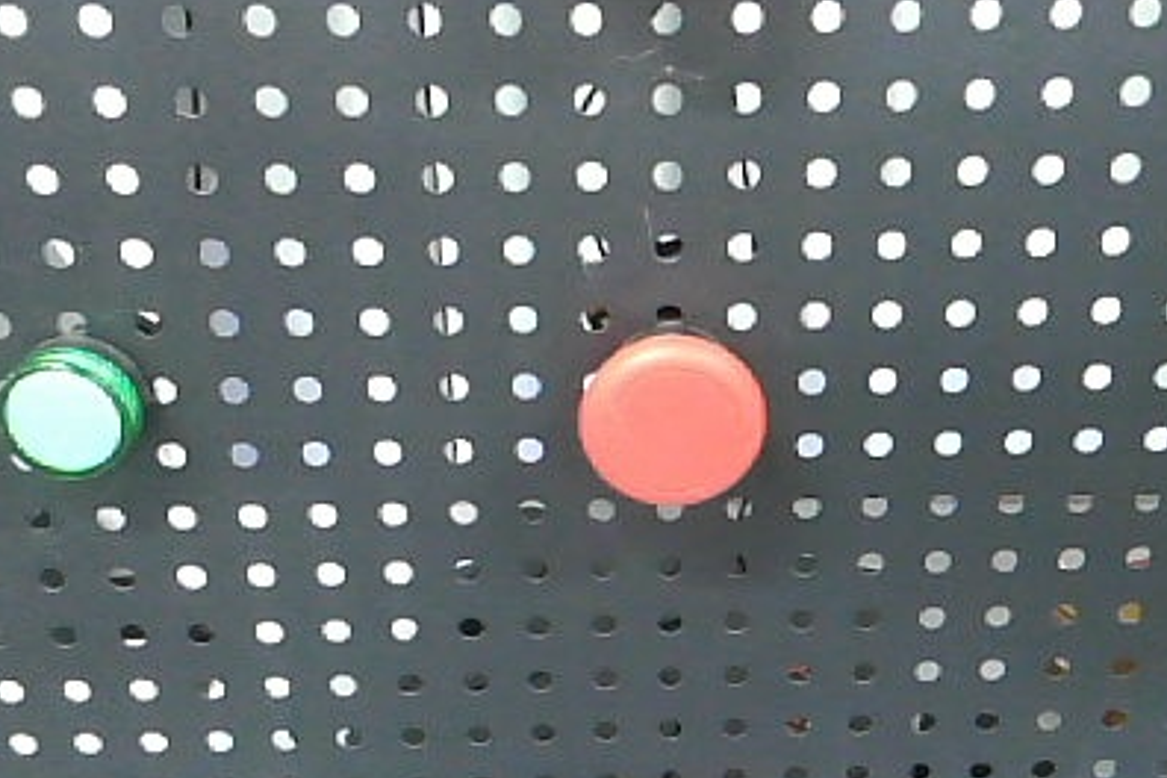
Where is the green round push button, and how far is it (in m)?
(66, 408), 0.304 m
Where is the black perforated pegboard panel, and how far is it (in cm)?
(446, 452), 32.5 cm
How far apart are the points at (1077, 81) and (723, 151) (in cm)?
7.3
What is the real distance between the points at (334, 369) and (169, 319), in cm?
3.6
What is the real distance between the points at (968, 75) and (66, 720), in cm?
26.0
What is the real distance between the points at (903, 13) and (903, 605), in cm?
13.7
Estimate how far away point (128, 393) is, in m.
0.304
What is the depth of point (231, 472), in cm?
32.4
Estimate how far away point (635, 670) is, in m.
0.353
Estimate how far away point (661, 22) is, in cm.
28.5
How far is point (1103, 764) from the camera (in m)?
0.371
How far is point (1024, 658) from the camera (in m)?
0.354
